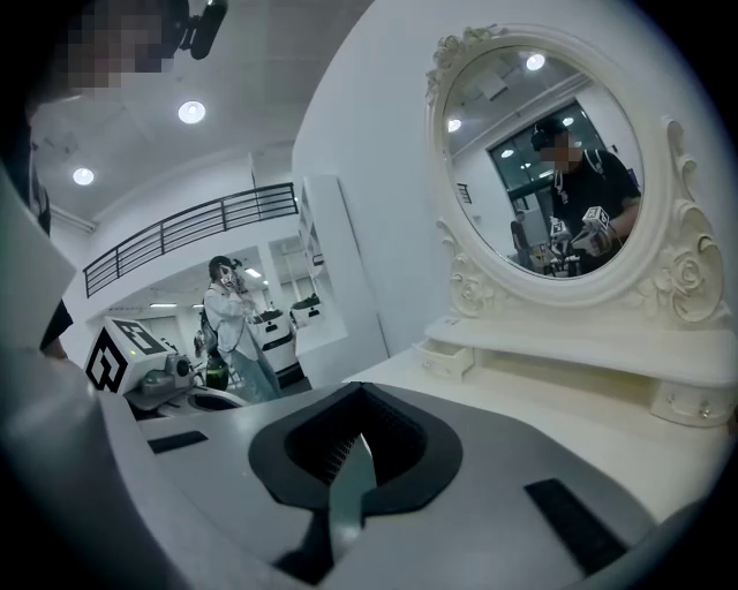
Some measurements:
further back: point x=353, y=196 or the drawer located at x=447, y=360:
Point x=353, y=196.
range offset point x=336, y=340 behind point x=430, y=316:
43.5 centimetres.
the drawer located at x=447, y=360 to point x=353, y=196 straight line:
107.0 centimetres.
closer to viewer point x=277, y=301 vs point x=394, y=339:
Point x=394, y=339.
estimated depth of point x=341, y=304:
115.0 centimetres.
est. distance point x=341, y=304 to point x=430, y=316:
62.2 centimetres.
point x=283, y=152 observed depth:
338.6 centimetres.
